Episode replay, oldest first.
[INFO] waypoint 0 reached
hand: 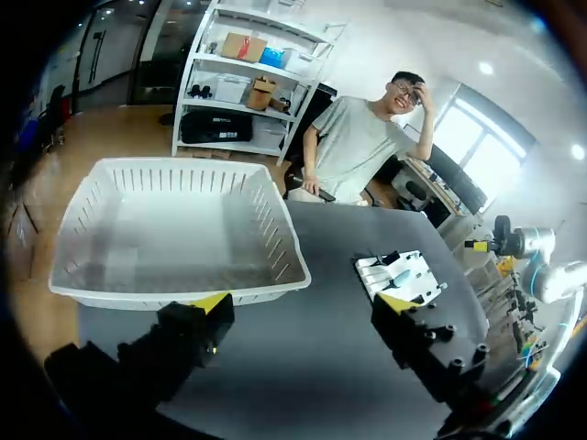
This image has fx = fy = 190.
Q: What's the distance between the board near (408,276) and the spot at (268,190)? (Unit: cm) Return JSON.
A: {"result_cm": 31.8}
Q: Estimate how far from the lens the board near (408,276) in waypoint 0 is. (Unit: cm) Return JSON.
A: {"result_cm": 33.8}
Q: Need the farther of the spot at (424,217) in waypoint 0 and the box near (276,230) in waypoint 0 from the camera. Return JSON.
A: {"result": "spot at (424,217) in waypoint 0"}
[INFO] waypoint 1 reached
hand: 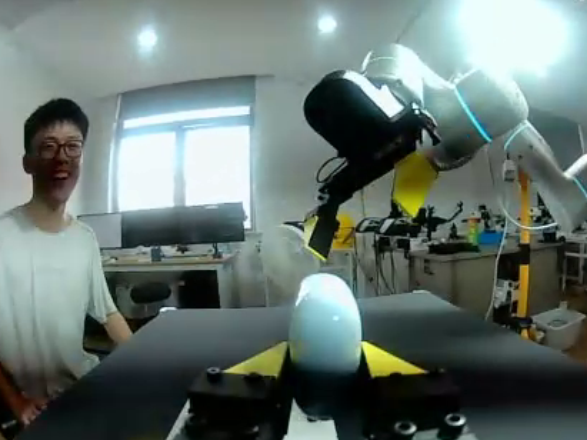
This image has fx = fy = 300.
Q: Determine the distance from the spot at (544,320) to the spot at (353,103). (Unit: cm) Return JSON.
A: {"result_cm": 185.8}
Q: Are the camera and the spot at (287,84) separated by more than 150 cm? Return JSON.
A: {"result": true}
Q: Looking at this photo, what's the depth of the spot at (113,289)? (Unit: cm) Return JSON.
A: {"result_cm": 236.4}
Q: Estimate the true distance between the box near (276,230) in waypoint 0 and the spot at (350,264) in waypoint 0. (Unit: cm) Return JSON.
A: {"result_cm": 17.9}
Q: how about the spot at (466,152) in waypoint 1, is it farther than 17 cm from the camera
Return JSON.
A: {"result": true}
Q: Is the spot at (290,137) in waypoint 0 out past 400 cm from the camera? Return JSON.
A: {"result": false}
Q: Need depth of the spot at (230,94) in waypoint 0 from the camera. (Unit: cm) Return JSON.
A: {"result_cm": 126.7}
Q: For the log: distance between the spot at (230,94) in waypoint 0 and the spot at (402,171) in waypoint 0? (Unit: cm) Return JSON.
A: {"result_cm": 254.8}
